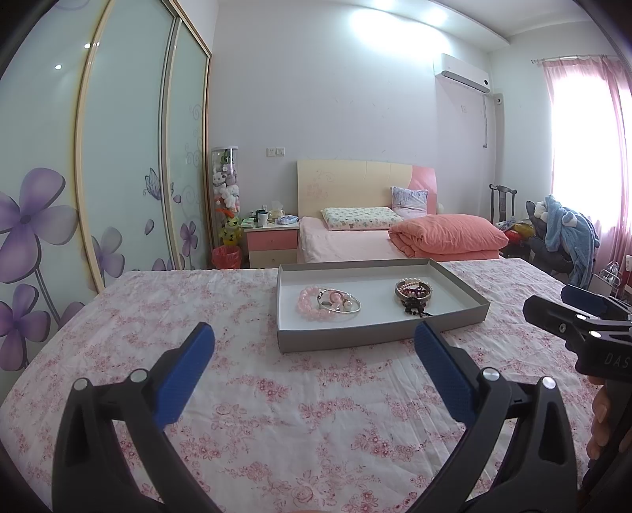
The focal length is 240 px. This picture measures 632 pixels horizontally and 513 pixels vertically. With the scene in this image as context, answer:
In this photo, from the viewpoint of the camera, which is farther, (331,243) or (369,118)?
(369,118)

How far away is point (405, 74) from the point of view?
1958 mm

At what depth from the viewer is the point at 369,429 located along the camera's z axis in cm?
17.9

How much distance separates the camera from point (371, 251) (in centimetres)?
151.4

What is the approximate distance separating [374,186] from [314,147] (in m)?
0.702

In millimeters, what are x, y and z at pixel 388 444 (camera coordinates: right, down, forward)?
(65, 166, 160)

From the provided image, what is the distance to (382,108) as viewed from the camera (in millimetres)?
2089

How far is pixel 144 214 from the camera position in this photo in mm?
1111

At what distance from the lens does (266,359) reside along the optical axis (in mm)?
272

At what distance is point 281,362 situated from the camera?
0.880 ft

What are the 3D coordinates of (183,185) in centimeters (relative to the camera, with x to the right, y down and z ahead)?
(-100.2, -54.7, 158.8)

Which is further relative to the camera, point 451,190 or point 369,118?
point 451,190

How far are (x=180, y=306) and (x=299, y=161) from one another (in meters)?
2.039

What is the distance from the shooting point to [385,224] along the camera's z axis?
1945 mm

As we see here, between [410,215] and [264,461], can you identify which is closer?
[264,461]

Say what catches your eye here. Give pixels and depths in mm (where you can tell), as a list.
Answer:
- pink bead bracelet [305, 302]
- silver bangle [350, 310]
- grey shallow box [354, 343]: 289 mm
- pearl bracelet [411, 282]
- pink nightstand [273, 241]: 2063 mm
- folded orange quilt [446, 235]: 1234 mm

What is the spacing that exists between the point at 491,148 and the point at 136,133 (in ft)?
12.056

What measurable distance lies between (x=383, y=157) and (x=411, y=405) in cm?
246.2
